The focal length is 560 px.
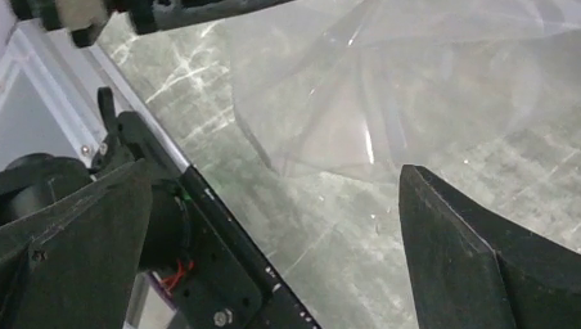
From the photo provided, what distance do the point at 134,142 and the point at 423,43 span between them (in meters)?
0.25

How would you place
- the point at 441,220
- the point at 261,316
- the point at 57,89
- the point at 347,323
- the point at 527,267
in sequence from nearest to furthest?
the point at 527,267, the point at 441,220, the point at 347,323, the point at 261,316, the point at 57,89

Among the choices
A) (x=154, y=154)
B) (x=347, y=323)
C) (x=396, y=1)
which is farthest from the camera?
(x=154, y=154)

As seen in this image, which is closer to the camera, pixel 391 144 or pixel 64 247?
pixel 64 247

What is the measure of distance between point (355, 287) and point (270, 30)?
0.595 feet

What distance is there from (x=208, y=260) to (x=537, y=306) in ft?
1.19

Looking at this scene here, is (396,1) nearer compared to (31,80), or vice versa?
(396,1)

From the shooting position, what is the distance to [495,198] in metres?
0.30

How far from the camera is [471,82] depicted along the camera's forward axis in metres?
0.31

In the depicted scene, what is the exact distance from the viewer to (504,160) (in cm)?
30.0

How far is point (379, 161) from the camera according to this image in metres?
0.34

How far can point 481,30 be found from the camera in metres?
0.30

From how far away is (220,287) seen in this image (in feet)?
1.34

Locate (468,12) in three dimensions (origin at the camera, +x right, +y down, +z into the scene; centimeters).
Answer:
(10.1, -8.6, 30.7)

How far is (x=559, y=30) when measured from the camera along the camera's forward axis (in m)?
0.28

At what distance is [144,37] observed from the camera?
1.513 feet

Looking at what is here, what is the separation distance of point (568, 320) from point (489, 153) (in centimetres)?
26.0

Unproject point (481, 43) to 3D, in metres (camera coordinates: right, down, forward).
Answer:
(0.106, -0.068, 0.303)

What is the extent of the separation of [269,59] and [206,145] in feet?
0.28

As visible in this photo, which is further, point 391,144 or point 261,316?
point 261,316

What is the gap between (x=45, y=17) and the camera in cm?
8.5

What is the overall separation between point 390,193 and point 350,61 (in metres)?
0.09

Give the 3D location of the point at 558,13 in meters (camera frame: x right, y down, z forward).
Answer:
(0.139, -0.078, 0.280)
